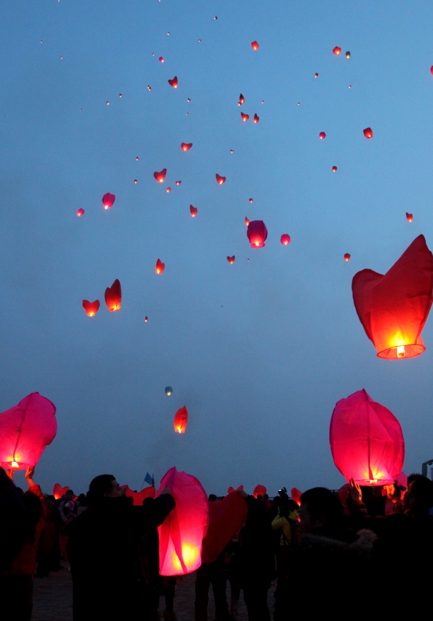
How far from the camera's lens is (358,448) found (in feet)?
15.3

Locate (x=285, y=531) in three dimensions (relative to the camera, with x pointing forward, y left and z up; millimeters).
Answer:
(7410, -885, -2819)

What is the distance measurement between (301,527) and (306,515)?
0.21ft

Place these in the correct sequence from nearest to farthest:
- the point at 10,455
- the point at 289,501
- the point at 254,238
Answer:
1. the point at 10,455
2. the point at 289,501
3. the point at 254,238

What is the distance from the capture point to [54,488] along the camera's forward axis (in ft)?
64.9

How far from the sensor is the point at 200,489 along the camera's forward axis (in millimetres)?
4665

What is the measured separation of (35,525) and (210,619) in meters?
4.79

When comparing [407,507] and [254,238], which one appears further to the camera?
[254,238]

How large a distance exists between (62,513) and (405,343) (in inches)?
437

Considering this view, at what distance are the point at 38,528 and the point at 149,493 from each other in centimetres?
247

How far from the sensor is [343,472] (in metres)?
4.83

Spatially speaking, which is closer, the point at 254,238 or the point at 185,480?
the point at 185,480

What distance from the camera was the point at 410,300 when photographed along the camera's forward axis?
4478 mm

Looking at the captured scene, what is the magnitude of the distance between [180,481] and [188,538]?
43 centimetres

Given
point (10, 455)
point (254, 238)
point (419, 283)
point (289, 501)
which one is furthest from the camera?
point (254, 238)

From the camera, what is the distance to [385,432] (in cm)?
471

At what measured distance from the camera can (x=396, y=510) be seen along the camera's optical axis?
3.80 metres

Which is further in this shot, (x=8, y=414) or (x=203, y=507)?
(x=8, y=414)

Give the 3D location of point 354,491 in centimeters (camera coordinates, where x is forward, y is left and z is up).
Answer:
(350, -83, -110)

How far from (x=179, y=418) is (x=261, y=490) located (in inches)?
137

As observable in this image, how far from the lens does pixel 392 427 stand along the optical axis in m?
4.83

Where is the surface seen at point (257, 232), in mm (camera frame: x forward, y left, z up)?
(10317, -737, 1390)

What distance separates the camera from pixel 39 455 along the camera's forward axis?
5.94 metres
